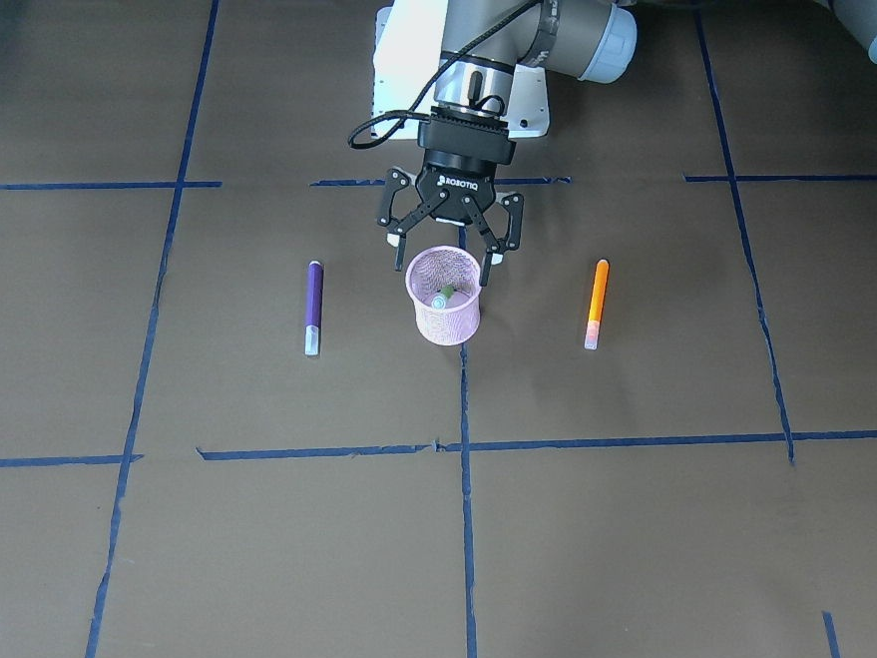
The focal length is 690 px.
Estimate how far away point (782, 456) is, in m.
0.84
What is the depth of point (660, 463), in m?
0.84
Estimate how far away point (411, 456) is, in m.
0.83
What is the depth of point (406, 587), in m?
0.77
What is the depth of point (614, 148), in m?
1.03
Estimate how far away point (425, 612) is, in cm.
75.6
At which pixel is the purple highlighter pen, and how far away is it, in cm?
(314, 295), 90.4 cm
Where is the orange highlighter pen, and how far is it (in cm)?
(601, 284), 92.6 cm
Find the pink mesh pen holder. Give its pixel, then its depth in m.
(445, 282), 0.906 m
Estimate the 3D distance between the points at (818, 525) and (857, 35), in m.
0.57
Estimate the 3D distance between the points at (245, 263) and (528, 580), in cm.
55.5
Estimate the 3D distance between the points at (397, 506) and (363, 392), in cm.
15.1
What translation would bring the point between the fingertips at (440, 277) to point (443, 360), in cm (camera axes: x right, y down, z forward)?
-1.1, 9.0, 13.7
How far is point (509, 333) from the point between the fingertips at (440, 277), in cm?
17.6
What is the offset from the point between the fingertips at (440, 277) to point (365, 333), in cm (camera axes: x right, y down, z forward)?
-11.2, 5.5, 14.4
